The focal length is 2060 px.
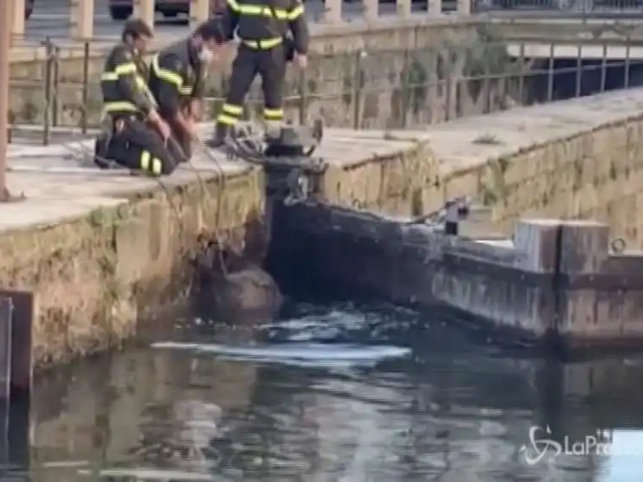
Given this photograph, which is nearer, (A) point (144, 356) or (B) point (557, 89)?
(A) point (144, 356)

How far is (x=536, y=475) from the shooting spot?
11.2 m

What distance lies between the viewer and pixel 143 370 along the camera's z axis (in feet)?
44.6

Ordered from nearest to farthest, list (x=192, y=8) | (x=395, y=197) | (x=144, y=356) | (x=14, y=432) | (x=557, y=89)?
(x=14, y=432), (x=144, y=356), (x=395, y=197), (x=192, y=8), (x=557, y=89)

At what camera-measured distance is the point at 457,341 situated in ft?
50.6

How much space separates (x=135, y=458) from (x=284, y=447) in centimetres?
91

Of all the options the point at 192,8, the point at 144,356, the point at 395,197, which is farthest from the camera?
the point at 192,8

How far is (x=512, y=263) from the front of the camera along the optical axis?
1541cm

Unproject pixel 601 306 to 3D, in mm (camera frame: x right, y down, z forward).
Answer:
(2076, 483, 15237)

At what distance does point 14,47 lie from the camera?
20.6m

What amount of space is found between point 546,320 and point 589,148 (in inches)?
404

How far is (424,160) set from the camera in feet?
65.1

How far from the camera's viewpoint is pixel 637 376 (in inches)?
566

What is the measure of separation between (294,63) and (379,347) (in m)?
4.01

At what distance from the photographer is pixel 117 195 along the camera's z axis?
1454cm

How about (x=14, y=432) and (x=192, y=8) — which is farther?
(x=192, y=8)

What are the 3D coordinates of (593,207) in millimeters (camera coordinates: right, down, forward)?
(3512, -435, 26583)

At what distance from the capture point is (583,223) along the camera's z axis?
15175 mm

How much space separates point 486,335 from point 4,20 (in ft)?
14.7

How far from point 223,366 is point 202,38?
12.0 ft

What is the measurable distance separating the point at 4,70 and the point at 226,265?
3.17 m

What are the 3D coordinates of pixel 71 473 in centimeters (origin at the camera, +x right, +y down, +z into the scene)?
(-133, 124, 1096)

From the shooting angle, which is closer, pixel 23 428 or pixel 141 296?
pixel 23 428
